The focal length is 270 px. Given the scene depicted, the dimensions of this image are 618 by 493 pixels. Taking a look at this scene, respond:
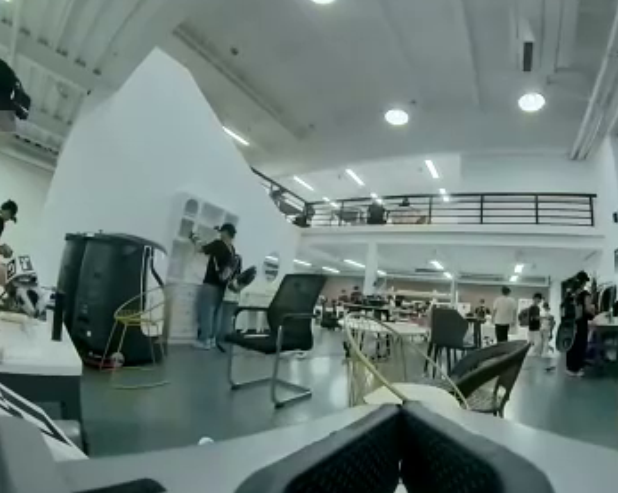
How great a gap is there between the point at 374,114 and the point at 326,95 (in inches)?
47.23

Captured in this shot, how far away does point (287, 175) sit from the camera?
810.2 centimetres

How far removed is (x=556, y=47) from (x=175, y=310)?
640.1 centimetres

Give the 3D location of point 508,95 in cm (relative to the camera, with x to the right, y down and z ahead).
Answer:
(366.9, -319.5, 398.6)

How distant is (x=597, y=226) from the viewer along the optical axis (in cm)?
324.5

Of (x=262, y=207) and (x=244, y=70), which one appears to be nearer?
(x=262, y=207)

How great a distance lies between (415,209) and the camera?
18.645 feet

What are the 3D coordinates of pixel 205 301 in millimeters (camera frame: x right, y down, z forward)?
(-1286, 651, 3400)

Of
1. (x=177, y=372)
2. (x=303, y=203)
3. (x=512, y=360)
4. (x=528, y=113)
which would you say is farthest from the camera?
(x=303, y=203)

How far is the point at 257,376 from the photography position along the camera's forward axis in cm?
234.5

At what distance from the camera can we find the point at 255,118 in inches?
286.32

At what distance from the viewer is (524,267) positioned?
4775 mm

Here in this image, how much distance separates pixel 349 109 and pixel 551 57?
14.327 feet

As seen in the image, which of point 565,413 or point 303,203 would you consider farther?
point 303,203

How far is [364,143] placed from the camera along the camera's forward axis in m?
6.580

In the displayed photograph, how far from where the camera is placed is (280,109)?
679.1 cm

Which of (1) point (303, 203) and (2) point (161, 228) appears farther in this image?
(1) point (303, 203)

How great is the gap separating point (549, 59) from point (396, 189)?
487.1 centimetres

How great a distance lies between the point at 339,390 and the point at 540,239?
4700 mm

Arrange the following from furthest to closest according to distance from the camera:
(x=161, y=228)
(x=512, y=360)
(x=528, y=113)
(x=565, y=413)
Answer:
(x=528, y=113), (x=161, y=228), (x=565, y=413), (x=512, y=360)

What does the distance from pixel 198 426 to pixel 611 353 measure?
15.971 ft

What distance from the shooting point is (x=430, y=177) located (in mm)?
6427

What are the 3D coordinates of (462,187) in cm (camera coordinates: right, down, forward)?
(333.9, -141.1, 530.7)
